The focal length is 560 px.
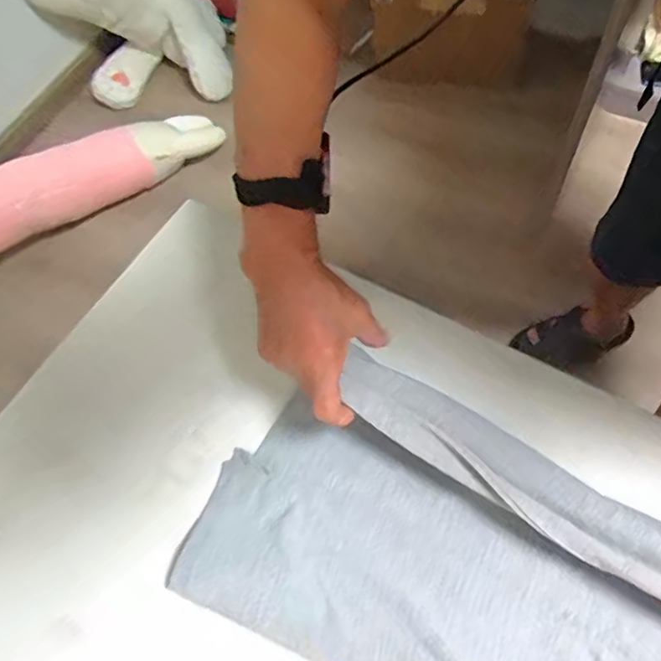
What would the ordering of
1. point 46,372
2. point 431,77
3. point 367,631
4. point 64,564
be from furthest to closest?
1. point 431,77
2. point 46,372
3. point 64,564
4. point 367,631

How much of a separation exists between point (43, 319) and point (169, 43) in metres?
0.73

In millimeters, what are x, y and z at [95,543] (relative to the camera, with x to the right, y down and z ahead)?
(-205, 186, 542)

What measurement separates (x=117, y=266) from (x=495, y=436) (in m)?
1.08

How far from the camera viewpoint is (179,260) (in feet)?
2.26

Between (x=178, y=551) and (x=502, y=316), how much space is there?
80.8 cm

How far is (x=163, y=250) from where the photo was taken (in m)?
0.68

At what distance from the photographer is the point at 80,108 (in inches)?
56.35

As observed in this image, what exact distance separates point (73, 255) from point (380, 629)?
3.511 ft

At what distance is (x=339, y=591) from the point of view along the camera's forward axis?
50.1 centimetres

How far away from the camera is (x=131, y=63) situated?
1425 millimetres

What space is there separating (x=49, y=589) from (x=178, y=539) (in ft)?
0.35

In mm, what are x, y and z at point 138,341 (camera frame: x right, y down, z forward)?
(-213, 10, 664)

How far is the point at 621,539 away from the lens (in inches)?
17.25

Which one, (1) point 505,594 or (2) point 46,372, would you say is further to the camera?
(2) point 46,372

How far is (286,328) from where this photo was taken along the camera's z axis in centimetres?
44.6

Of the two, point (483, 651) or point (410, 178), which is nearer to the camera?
point (483, 651)

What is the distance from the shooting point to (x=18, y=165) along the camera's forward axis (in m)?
1.14

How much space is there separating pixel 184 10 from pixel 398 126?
2.249ft

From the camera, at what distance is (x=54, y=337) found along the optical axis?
1.31m

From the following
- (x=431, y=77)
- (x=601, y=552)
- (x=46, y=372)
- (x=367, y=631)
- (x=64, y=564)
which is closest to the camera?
(x=601, y=552)

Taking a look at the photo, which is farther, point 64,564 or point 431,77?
point 431,77

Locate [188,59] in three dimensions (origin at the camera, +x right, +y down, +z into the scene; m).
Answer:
(-0.355, -0.689, 1.409)
